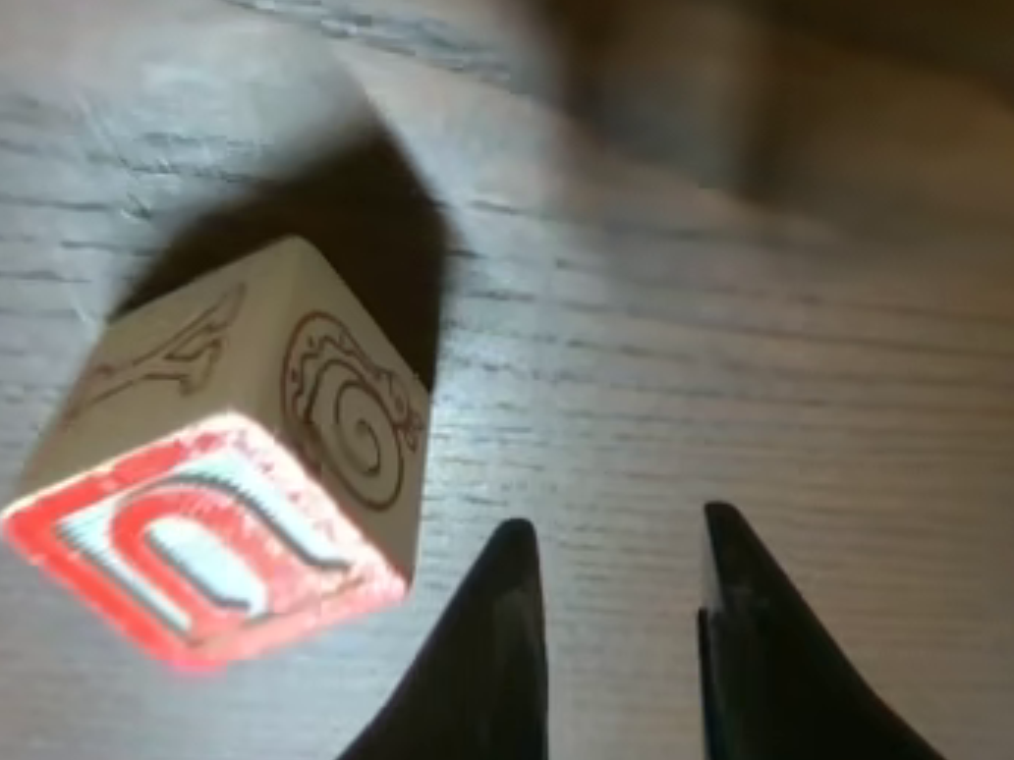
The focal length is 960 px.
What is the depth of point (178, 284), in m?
0.11
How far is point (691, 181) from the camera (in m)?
0.11
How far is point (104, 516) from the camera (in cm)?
9.2
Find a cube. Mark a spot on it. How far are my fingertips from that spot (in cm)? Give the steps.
Where the fingertips would meet: pixel (593, 594), depth: about 9.5 cm
Cube: pixel (213, 508), depth: about 9.3 cm
Forward = object depth - fingertip depth = 9.3 - 9.5 = -0.2 cm
Right of the fingertips: about -3.7 cm
Down from the fingertips: about -0.9 cm
Straight-line distance = sqrt(forward^2 + right^2 + down^2) = sqrt((-0.2)^2 + (-3.7)^2 + (-0.9)^2) = 3.8 cm
